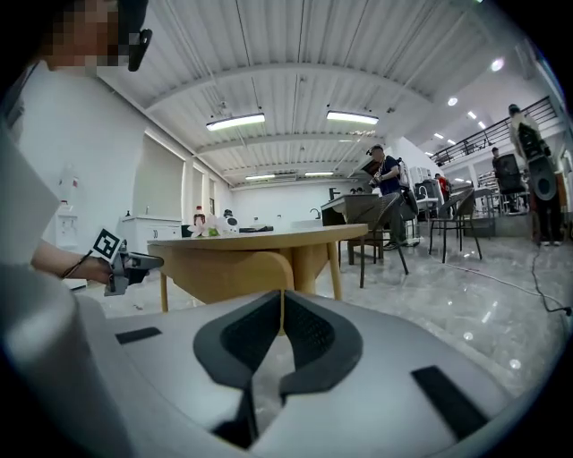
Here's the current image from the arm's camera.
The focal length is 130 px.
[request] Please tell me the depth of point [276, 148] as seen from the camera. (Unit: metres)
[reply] 3.948 metres
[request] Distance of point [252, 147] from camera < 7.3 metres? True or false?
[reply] true
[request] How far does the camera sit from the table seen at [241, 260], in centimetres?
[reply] 16.6 centimetres
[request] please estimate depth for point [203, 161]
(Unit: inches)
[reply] 145.2 inches
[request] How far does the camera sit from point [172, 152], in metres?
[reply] 2.576 metres
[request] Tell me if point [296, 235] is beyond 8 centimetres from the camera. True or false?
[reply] true
